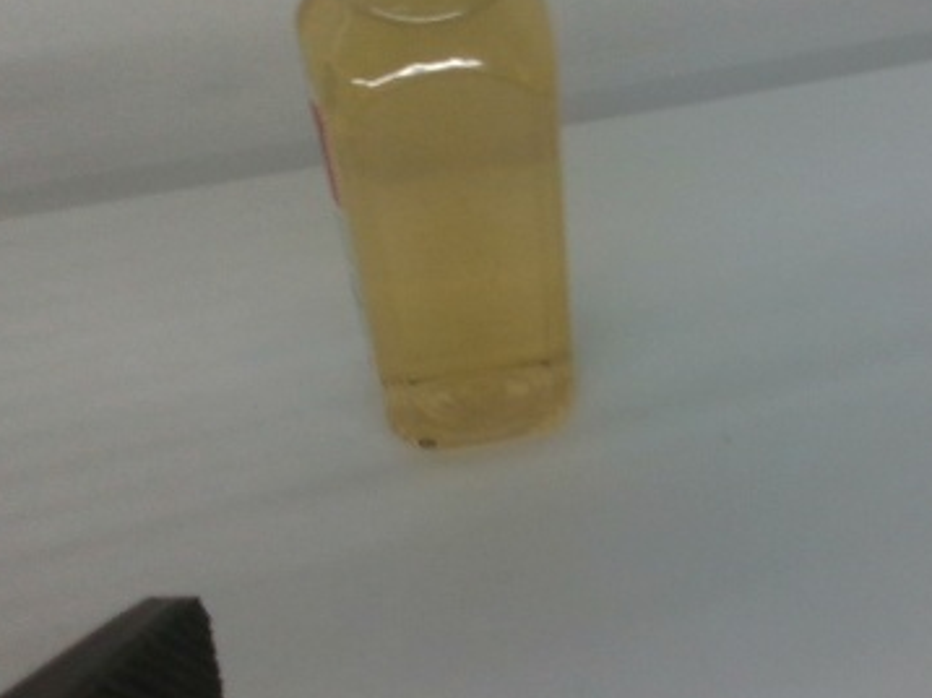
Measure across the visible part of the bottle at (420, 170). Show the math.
Real size ≈ 6.0 cm
Endpoints: (332, 188), (559, 143)
Apparent size = √((559 − 332)² + (188 − 143)²) = 231 px
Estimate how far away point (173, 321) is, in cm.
41.4
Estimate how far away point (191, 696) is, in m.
0.111
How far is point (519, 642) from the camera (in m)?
0.324
